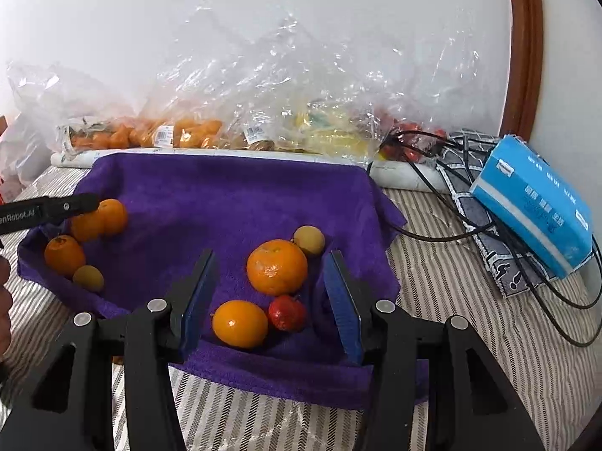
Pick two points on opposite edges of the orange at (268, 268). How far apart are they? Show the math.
Physical size ~ 4.2 cm
Edges: (247, 272), (307, 262)
Apparent size = sqrt((307 - 247)**2 + (272 - 262)**2) = 61 px
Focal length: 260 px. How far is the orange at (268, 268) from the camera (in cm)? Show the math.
Distance from the camera = focal length * physical size / apparent size = 260 * 4.2 / 61 = 17.9 cm
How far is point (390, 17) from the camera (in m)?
0.32
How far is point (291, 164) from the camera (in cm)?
27.6
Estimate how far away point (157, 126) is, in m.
0.41
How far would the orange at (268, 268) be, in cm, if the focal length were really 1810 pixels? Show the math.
Distance from the camera = focal length * physical size / apparent size = 1810 * 4.2 / 61 = 124.6 cm
